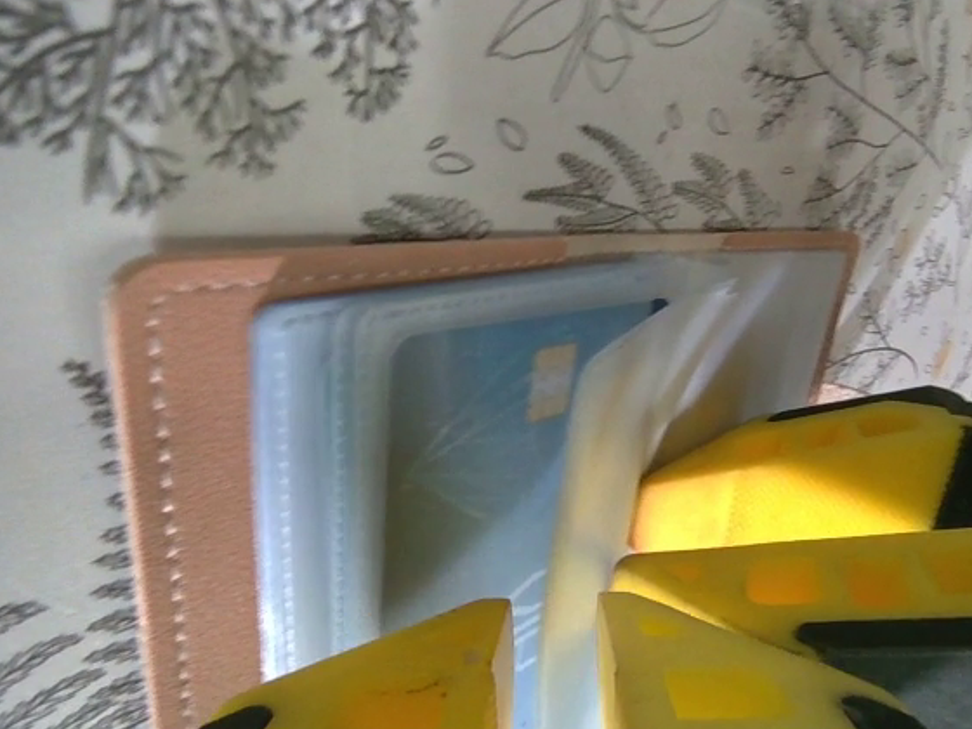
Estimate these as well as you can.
The distance from the fingertips to the flowered cloth located at <328, 120> is 7 cm.
Measured against the claw, the raised sleeve leaf located at <677, 380> lies right.
Looking down the gripper's axis, the fingertips are behind the raised sleeve leaf located at <677, 380> by 5 cm.
